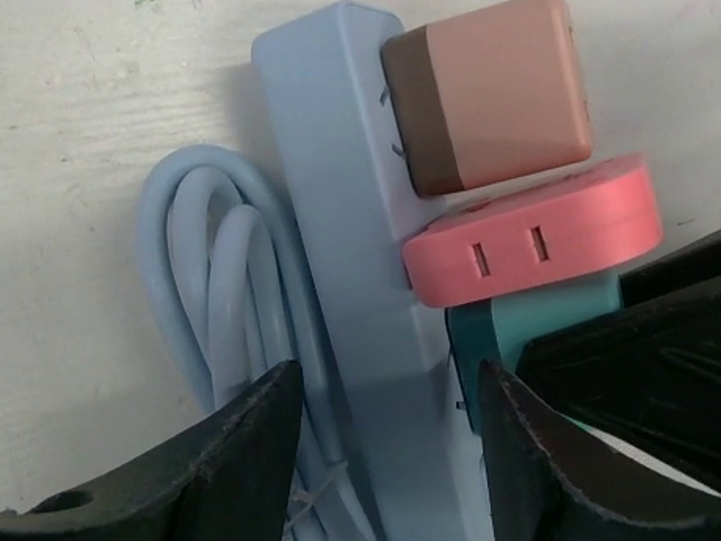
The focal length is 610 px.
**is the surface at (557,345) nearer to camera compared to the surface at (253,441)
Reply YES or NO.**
NO

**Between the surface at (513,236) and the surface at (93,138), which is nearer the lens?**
Going with the surface at (513,236).

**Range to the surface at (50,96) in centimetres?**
The depth is 16.0 cm.

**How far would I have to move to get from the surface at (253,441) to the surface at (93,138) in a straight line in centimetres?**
I'd say 10.1 cm.

